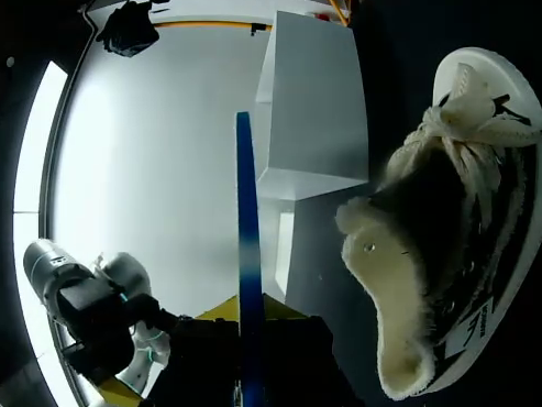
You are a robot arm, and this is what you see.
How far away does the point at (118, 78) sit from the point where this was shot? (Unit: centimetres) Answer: 141.0 cm
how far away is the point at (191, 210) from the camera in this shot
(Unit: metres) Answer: 1.516 m
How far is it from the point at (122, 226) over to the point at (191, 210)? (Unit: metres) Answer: 0.552 m
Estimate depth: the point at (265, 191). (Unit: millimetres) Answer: 501 mm
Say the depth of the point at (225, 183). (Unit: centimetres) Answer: 155.2 cm
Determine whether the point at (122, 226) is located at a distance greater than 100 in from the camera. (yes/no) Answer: no
